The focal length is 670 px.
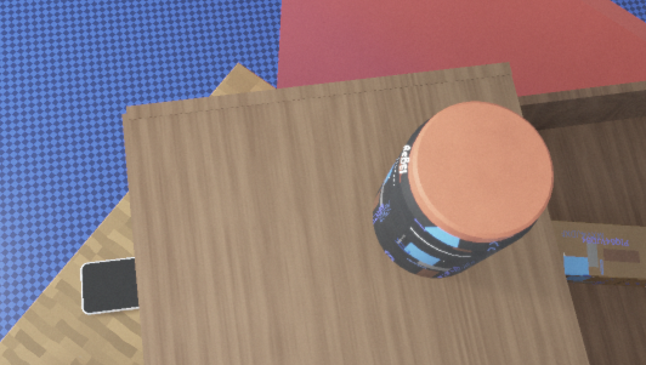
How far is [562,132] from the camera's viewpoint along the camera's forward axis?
0.623 m

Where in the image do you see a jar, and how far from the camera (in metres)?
(463,189), 0.360 metres

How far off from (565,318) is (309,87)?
0.246m

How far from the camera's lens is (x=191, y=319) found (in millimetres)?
448

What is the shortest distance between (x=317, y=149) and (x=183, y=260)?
0.123 meters

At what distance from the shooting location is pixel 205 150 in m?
0.482

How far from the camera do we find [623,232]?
560 mm

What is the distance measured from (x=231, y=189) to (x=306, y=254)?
0.070m

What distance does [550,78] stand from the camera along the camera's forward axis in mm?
856

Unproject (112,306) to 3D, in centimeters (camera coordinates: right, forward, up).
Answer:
(-29.7, 94.8, -17.4)

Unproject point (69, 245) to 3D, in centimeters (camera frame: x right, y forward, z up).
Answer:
(-62.8, 166.8, -15.6)

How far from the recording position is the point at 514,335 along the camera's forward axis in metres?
0.464

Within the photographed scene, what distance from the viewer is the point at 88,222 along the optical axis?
1.688m

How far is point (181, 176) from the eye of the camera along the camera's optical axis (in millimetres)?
475
